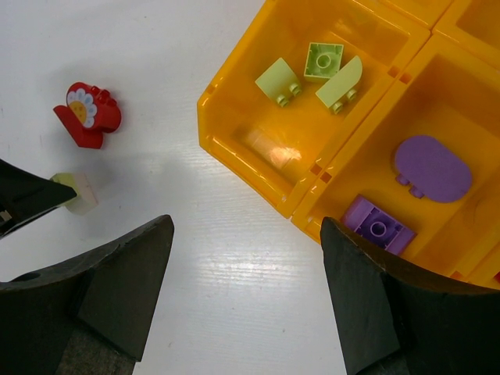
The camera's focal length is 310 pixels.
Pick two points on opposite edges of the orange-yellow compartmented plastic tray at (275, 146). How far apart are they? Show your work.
Physical size ~ 11.7 cm
Opposite edges: (243, 35), (358, 125)
Size in pixels = sqrt((358 - 243)**2 + (125 - 35)**2) = 146 px
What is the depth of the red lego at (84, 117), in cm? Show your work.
Physical size ~ 6.8 cm
Opposite edges: (70, 134), (107, 91)
Size in pixels = sqrt((107 - 70)**2 + (134 - 91)**2) = 57 px
Depth = focal length * physical size / size in pixels = 310 * 6.8 / 57 = 37.0 cm
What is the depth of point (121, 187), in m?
0.381
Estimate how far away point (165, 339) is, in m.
0.368
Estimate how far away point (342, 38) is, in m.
0.294
